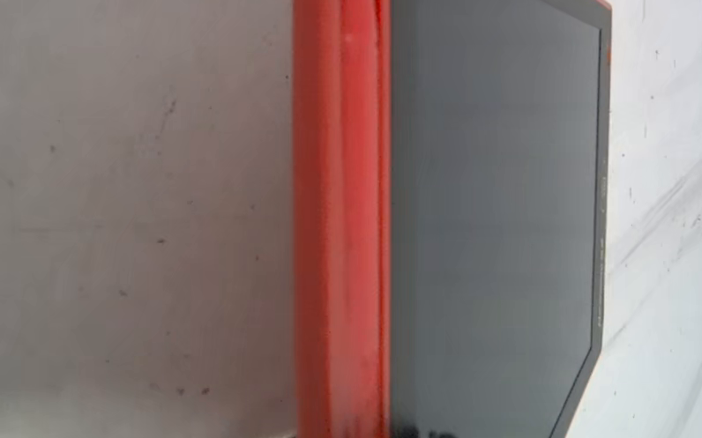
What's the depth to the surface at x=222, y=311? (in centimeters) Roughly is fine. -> Around 14 centimeters
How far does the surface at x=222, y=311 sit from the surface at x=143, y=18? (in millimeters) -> Around 62 millimeters
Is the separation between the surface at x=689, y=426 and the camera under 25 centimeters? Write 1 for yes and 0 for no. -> 0
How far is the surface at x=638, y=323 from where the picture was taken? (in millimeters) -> Around 320 millimeters
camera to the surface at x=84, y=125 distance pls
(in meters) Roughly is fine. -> Around 0.11 meters
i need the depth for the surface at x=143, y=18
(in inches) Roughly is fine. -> Around 4 inches
